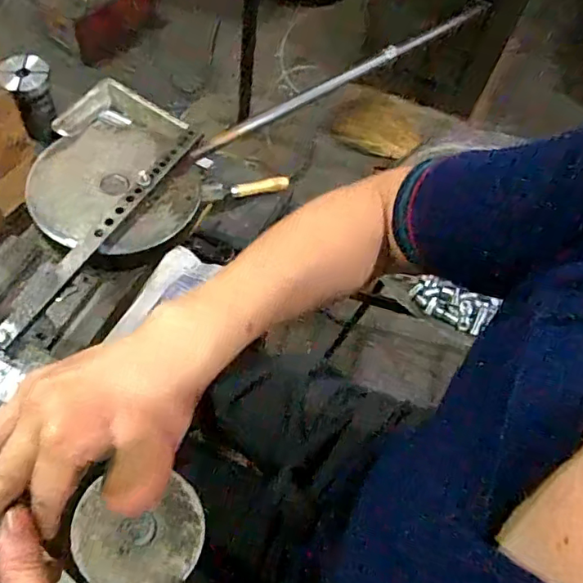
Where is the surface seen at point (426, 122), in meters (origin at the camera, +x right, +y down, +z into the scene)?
(0.479, -0.606, 2.101)

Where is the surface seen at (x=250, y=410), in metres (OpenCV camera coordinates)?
(-0.053, 0.153, 0.674)

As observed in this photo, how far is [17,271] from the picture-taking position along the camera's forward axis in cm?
56.7

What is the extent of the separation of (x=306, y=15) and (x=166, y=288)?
77.26 inches

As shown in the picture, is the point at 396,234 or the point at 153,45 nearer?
the point at 396,234

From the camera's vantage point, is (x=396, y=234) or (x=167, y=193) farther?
(x=167, y=193)

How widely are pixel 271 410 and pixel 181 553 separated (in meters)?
0.293

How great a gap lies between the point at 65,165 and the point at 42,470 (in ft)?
1.501

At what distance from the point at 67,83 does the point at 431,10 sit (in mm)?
1383

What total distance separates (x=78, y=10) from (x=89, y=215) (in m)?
1.881

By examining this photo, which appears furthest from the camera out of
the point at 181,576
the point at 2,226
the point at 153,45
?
the point at 153,45

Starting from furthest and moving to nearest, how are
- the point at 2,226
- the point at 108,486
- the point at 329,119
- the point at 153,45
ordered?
the point at 153,45, the point at 329,119, the point at 2,226, the point at 108,486

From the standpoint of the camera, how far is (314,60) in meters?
2.024

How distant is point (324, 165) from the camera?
1.889 metres

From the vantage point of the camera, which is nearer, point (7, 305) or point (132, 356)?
point (132, 356)

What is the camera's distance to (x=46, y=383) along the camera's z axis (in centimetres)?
23.7

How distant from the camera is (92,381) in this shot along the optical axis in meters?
0.247

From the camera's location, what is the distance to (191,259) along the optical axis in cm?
70.9

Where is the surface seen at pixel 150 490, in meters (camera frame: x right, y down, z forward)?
(-0.071, 0.099, 0.254)

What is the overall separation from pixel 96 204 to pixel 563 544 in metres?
0.529

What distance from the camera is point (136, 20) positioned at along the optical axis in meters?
2.153

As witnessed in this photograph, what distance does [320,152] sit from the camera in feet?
6.251

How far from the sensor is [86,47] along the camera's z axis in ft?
6.969
